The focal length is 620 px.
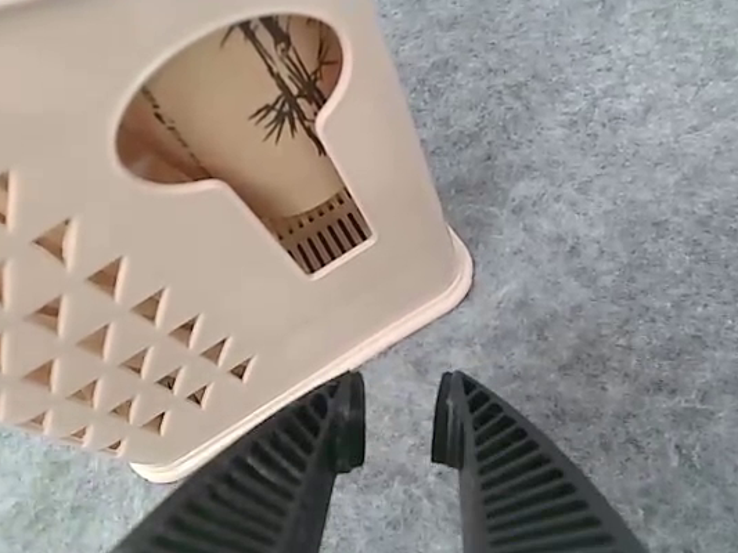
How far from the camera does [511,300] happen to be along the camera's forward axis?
21.5 cm

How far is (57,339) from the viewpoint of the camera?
0.150 metres

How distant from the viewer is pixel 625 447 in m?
0.180

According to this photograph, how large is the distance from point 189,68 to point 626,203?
0.159m

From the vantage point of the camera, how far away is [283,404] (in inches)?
8.72

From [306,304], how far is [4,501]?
151mm

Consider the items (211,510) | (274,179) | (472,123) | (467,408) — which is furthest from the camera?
(472,123)

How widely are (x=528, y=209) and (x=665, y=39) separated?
0.095m

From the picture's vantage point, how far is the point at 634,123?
0.233 metres

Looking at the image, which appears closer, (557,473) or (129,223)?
(557,473)

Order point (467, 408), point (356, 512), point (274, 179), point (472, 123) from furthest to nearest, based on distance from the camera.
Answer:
point (472, 123), point (356, 512), point (274, 179), point (467, 408)

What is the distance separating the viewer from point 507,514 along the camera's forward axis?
0.092 m

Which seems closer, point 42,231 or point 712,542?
point 42,231

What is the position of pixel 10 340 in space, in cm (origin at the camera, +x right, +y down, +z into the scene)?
(-7.9, 1.4, 14.3)

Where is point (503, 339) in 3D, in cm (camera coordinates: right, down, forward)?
(4.6, 2.1, 20.9)

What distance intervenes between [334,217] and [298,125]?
0.042 m

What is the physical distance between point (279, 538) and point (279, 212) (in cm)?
9.4

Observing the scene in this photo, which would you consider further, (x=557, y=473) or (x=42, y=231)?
(x=42, y=231)

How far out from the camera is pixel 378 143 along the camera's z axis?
0.152m

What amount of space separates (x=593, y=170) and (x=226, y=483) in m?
0.184

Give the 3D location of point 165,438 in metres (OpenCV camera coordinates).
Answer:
(-0.066, 0.053, 0.206)

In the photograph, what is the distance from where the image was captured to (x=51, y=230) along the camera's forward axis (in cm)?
12.7

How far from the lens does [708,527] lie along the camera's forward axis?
163mm
